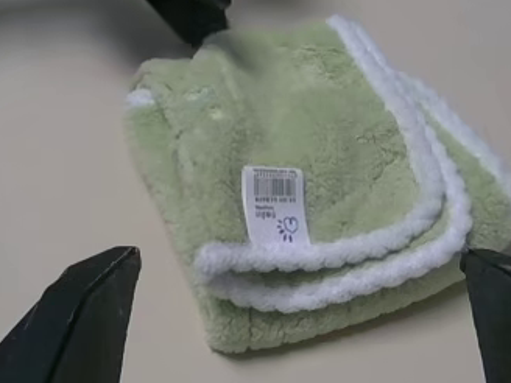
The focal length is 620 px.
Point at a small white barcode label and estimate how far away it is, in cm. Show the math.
Pixel: (274, 207)
Endpoints: (271, 166), (278, 244)
Apparent span = √((278 - 271)² + (244 - 166)²) = 78 px
Physical span ≈ 3.0 cm
Distance = focal length · physical span / apparent span = 620 · 3.0 / 78 = 23.8 cm
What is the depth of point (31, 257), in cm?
25.3
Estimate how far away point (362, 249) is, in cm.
23.3
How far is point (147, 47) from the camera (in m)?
0.357
